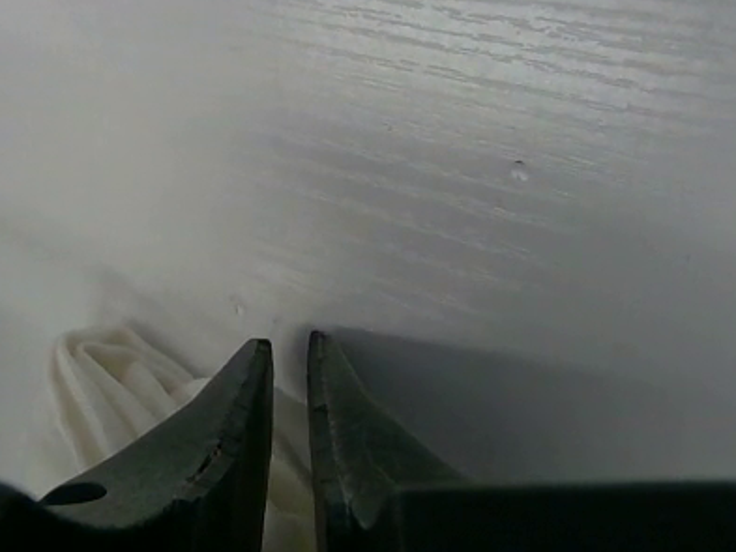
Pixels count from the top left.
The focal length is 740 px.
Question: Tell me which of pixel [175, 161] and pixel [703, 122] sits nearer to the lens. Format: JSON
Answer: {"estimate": "pixel [703, 122]"}

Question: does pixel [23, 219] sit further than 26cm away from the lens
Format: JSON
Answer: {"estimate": false}

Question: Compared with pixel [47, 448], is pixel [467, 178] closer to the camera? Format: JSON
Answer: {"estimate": true}

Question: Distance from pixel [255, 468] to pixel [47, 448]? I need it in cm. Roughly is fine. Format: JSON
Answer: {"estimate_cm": 11}

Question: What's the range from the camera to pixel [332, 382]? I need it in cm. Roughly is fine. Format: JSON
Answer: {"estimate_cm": 11}

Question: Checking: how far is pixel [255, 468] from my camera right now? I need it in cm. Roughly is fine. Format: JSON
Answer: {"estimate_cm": 12}

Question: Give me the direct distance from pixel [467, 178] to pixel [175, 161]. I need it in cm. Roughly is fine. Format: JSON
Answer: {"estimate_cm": 6}

